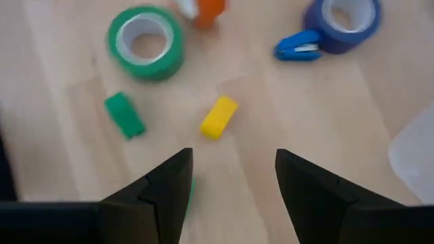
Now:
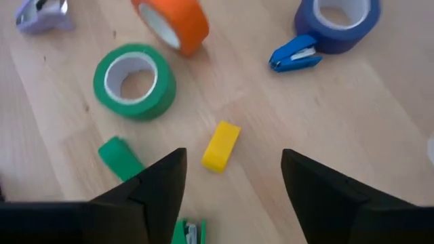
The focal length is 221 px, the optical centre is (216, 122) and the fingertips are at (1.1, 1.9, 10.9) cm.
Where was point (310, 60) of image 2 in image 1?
[311, 55]
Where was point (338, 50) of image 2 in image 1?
[336, 51]
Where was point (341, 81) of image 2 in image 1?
[333, 79]
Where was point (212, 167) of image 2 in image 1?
[208, 135]
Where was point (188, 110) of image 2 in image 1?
[192, 79]
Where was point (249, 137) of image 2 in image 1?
[244, 114]
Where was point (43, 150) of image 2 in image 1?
[47, 93]
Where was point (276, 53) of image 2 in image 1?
[282, 43]
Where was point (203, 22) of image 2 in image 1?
out of view
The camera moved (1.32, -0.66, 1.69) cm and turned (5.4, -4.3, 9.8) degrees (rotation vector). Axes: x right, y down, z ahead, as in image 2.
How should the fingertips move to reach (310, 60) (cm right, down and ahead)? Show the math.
Match in image 1: (311, 55)
Lens distortion: small
Corrected for the turn = (311, 55) rotated by (-5.4, 4.3, -9.8) degrees = (317, 59)
Shift in x = 317 - 310 = 7 px, too small to triangulate
Depth ~ 17.9 cm
Right of the camera = (x - centre x) * depth / focal length = (310 - 216) * 17.9 / 221 = 7.6 cm
Down from the camera = (y - centre y) * depth / focal length = (60 - 122) * 17.9 / 221 = -5.0 cm
From the fingertips = (right, down, depth) - fingertips = (7.6, -5.0, 17.9) - (1.1, 1.9, 10.9) = (6.5, -6.9, 7.0) cm
Between the fingers? no
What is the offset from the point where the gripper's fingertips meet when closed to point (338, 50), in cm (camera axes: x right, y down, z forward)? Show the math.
Match in image 1: (336, 51)
Lens distortion: small
Corrected for the turn = (336, 51) rotated by (-5.4, 4.3, -9.8) degrees = (342, 50)
Shift in x = 342 - 338 = 4 px, too small to triangulate
Depth ~ 18.6 cm
Right of the camera = (x - centre x) * depth / focal length = (338 - 216) * 18.6 / 221 = 10.3 cm
Down from the camera = (y - centre y) * depth / focal length = (50 - 122) * 18.6 / 221 = -6.1 cm
From the fingertips = (right, down, depth) - fingertips = (10.3, -6.1, 18.6) - (1.1, 1.9, 10.9) = (9.2, -8.0, 7.7) cm
Between the fingers? no
